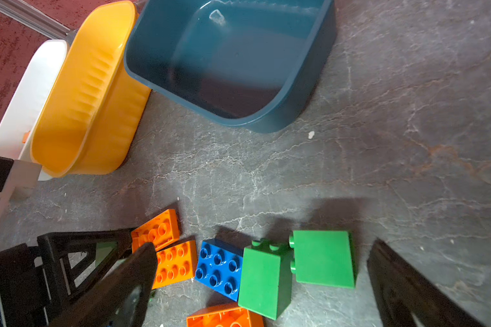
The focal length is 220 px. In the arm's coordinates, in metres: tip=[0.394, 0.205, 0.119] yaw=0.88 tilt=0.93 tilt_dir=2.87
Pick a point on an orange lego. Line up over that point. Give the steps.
Orange lego: at (159, 232)
Where the gripper would land: (307, 240)
Offset right in the image ≈ -0.172 m
Offset up in the image ≈ 0.001 m
Image right, in the arm's axes = (cos(yaw), sin(yaw)) = (cos(0.88), sin(0.88)) = (0.637, 0.771)
Image up, in the arm's axes = (-sin(yaw), cos(yaw)) = (-0.771, 0.637)
Move = offset right × image right + offset up × image up = -0.172 × (0.637, 0.771) + 0.001 × (-0.771, 0.637) = (-0.110, -0.132) m
Goal = tip + move = (0.394, 0.205) + (-0.110, -0.132) = (0.284, 0.073) m
Length of the move = √((-0.110)² + (-0.132)²) = 0.172 m
Lined up already (within 0.02 m)? 0.172 ≥ 0.02, so no
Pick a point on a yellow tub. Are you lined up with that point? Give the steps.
Yellow tub: at (77, 130)
Where the gripper would land: (307, 240)
Offset right in the image ≈ -0.395 m
Offset up in the image ≈ 0.150 m
Image right, in the arm's axes = (cos(yaw), sin(yaw)) = (cos(0.88), sin(0.88)) = (0.637, 0.771)
Image up, in the arm's axes = (-sin(yaw), cos(yaw)) = (-0.771, 0.637)
Move = offset right × image right + offset up × image up = -0.395 × (0.637, 0.771) + 0.150 × (-0.771, 0.637) = (-0.367, -0.209) m
Goal = tip + move = (0.394, 0.205) + (-0.367, -0.209) = (0.027, -0.004) m
Length of the move = √((-0.367)² + (-0.209)²) = 0.422 m
Lined up (within 0.02 m)? 0.422 ≥ 0.02, so no
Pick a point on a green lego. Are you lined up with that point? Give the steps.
Green lego: at (264, 297)
Where the gripper would land: (307, 240)
Offset right in the image ≈ -0.036 m
Offset up in the image ≈ -0.038 m
Image right, in the arm's axes = (cos(yaw), sin(yaw)) = (cos(0.88), sin(0.88)) = (0.637, 0.771)
Image up, in the arm's axes = (-sin(yaw), cos(yaw)) = (-0.771, 0.637)
Move = offset right × image right + offset up × image up = -0.036 × (0.637, 0.771) + (-0.038) × (-0.771, 0.637) = (0.006, -0.052) m
Goal = tip + move = (0.394, 0.205) + (0.006, -0.052) = (0.400, 0.153) m
Length of the move = √(0.006² + (-0.052)²) = 0.052 m
Lined up (within 0.02 m)? 0.052 ≥ 0.02, so no
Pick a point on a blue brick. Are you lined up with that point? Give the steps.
Blue brick: at (219, 267)
Where the gripper would land: (307, 240)
Offset right in the image ≈ -0.087 m
Offset up in the image ≈ -0.024 m
Image right, in the arm's axes = (cos(yaw), sin(yaw)) = (cos(0.88), sin(0.88)) = (0.637, 0.771)
Image up, in the arm's axes = (-sin(yaw), cos(yaw)) = (-0.771, 0.637)
Move = offset right × image right + offset up × image up = -0.087 × (0.637, 0.771) + (-0.024) × (-0.771, 0.637) = (-0.037, -0.082) m
Goal = tip + move = (0.394, 0.205) + (-0.037, -0.082) = (0.357, 0.123) m
Length of the move = √((-0.037)² + (-0.082)²) = 0.090 m
Lined up (within 0.02 m)? 0.090 ≥ 0.02, so no
